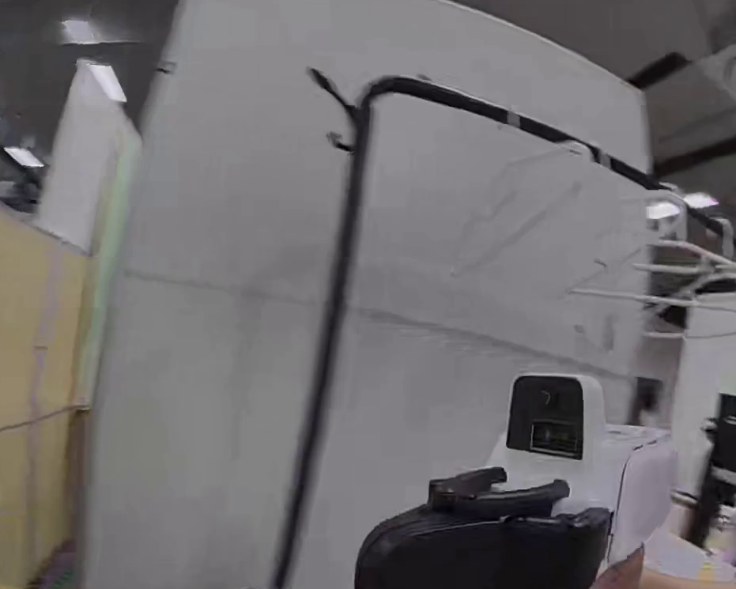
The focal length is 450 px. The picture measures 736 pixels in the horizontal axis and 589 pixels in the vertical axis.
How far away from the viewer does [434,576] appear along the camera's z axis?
12.8cm

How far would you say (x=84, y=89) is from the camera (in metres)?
1.416

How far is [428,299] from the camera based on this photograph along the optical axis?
0.870 metres

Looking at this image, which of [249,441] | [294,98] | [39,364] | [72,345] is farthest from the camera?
[72,345]

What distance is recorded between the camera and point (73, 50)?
427.0 centimetres

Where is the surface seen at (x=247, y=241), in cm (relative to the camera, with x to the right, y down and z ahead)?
(-21.2, -10.0, 79.8)

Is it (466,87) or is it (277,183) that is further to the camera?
(466,87)

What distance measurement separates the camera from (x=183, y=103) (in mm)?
810

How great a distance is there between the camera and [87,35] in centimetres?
420.3

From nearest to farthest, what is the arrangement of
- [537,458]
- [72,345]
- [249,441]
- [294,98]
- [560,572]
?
[560,572], [537,458], [249,441], [294,98], [72,345]

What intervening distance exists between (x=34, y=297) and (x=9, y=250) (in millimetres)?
235

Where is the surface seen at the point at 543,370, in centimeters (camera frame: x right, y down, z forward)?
(37.8, 14.1, 92.1)

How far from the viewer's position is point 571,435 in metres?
0.190

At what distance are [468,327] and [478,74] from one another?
1.931ft

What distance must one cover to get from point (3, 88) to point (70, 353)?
5295 millimetres

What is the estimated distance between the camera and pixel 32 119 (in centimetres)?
462.2

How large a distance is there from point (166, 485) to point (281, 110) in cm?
75.6

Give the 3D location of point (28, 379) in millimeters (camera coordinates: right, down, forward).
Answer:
(-1117, 231, 1180)

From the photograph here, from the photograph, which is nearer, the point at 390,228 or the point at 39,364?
the point at 390,228

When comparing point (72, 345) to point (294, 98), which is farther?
point (72, 345)

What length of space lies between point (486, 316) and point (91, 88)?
1658mm

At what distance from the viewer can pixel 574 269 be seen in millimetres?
974

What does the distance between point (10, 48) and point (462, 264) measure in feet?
20.112
